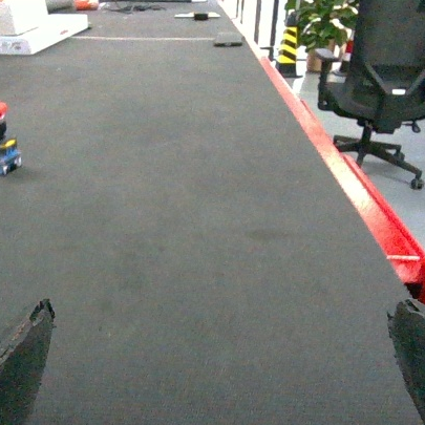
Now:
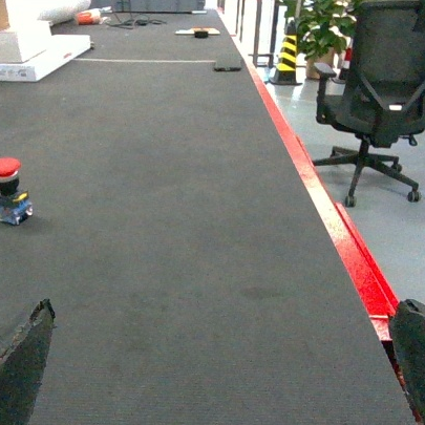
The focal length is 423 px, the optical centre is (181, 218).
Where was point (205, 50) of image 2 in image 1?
[205, 30]
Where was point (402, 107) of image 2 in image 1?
[405, 91]
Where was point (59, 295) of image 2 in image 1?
[46, 237]
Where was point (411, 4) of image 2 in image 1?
out of view
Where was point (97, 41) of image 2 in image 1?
[94, 22]
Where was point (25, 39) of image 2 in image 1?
[19, 13]
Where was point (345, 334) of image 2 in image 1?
[361, 273]
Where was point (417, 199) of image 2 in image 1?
[420, 187]
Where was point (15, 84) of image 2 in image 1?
[9, 57]
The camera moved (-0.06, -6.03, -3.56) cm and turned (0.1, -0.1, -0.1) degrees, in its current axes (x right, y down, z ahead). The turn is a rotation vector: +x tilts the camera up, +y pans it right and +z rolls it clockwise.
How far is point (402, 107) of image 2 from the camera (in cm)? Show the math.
Match in image 1: (405, 91)
Lens distortion: small
Corrected for the turn = (405, 91) rotated by (-0.1, 0.1, 0.1) degrees = (406, 92)
Shift in y = 92 − 107 = -15 px
Pixels from centre = 92 − 218 = -126 px
Depth = (focal length × move down − pixels from centre × move ahead) ÷ shift = (423 × (-6.03) − (-126) × (-3.56)) ÷ (-15) = (-2550.69 − 448.56) ÷ (-15) = -2999.25 ÷ (-15) = 199.9 cm
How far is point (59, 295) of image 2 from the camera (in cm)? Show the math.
Match in image 1: (46, 237)
Lens distortion: small
Corrected for the turn = (46, 237) rotated by (-0.1, 0.1, 0.1) degrees = (47, 237)
Shift in y = 237 − 295 = -58 px
Pixels from centre = 237 − 218 = 19 px
Depth = (focal length × move down − pixels from centre × move ahead) ÷ shift = (423 × (-6.03) − 19 × (-3.56)) ÷ (-58) = (-2550.69 − (-67.64)) ÷ (-58) = -2483.05 ÷ (-58) = 42.8 cm
